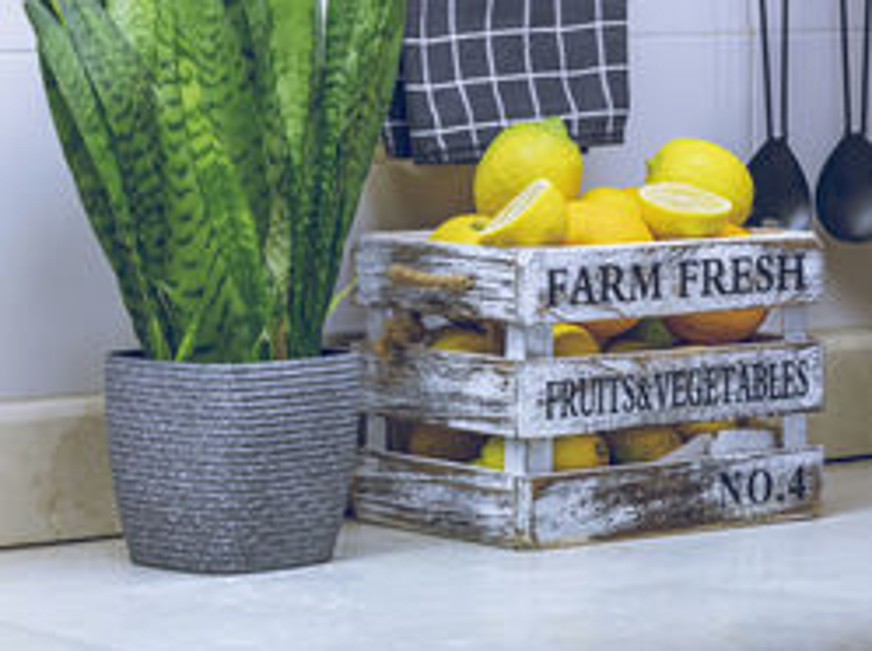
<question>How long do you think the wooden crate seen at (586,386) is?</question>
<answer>around 0.9 ft</answer>
